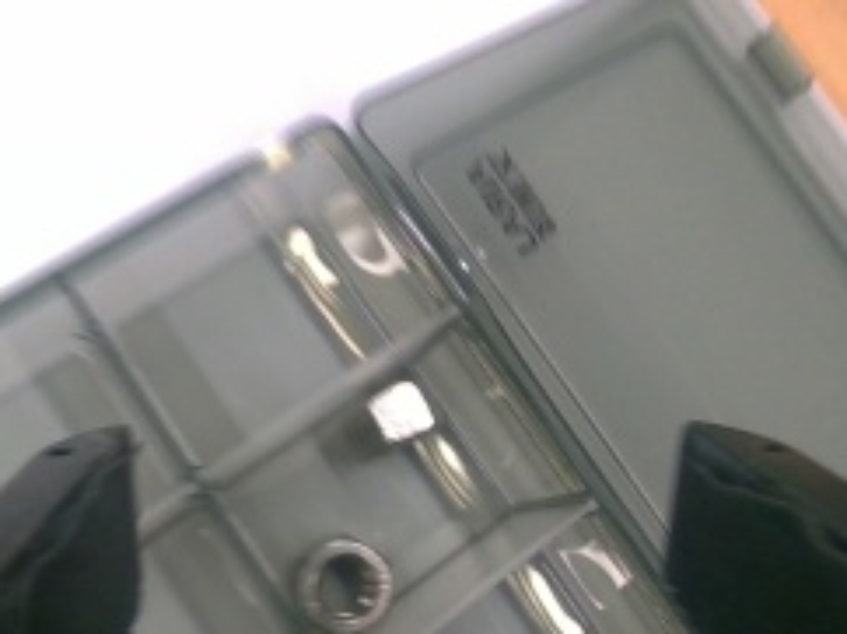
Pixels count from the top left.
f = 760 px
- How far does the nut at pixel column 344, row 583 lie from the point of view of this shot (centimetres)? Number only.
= 18
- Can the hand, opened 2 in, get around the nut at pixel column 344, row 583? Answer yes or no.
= yes
